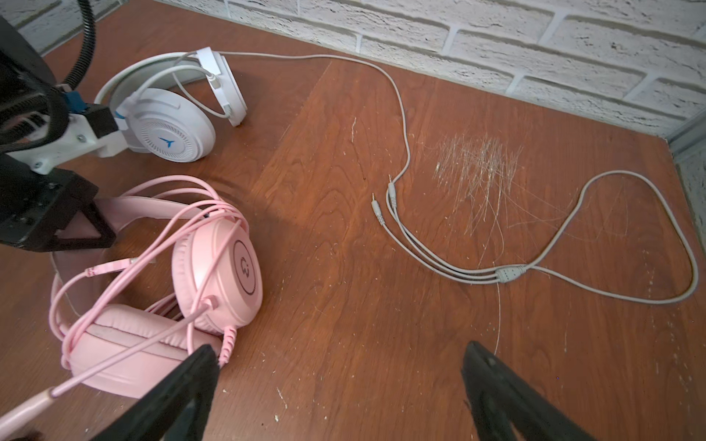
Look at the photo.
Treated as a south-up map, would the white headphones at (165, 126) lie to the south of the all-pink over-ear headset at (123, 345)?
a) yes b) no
a
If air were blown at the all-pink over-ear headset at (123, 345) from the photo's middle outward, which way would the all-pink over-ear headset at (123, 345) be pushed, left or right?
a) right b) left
b
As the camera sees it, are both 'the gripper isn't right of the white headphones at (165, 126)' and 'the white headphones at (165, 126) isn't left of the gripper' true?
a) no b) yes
a
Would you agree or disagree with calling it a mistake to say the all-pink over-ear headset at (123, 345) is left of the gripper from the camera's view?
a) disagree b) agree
a
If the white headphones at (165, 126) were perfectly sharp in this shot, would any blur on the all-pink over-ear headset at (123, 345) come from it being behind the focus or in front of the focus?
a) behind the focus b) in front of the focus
b
